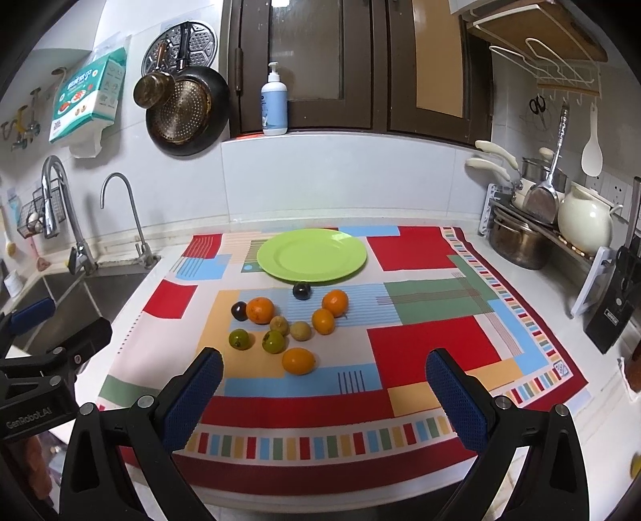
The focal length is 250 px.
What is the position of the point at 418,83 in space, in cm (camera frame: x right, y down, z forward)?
(25.6, -52.0, 47.9)

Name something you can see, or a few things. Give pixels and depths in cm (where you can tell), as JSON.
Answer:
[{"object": "pot", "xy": [521, 245], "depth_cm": 47.0}, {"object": "knife block", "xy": [613, 313]}, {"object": "empty green plate", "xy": [311, 255], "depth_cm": 51.3}, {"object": "colourful patterned cloth", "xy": [433, 345]}, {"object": "white kettle", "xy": [585, 227]}, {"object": "soap bottle", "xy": [275, 100], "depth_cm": 44.4}]

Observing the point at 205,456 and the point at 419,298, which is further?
the point at 419,298

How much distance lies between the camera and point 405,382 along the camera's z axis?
10.40 inches

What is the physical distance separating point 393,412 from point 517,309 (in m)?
0.329

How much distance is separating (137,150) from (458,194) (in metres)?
0.884

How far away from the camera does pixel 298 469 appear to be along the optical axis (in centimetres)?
18.0

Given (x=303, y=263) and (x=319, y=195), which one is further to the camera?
(x=319, y=195)

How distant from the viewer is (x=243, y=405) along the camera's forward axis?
0.237 m

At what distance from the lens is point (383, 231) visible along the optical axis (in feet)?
1.983

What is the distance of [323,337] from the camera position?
12.95 inches

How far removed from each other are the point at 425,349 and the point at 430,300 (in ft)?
0.375

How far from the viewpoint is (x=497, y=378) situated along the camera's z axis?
0.250 meters

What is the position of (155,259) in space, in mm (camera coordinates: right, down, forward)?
(-451, -43, 547)

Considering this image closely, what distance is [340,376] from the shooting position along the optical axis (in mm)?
275

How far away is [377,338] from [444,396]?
25.0 cm

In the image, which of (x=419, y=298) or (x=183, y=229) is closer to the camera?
(x=419, y=298)

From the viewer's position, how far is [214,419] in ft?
0.715
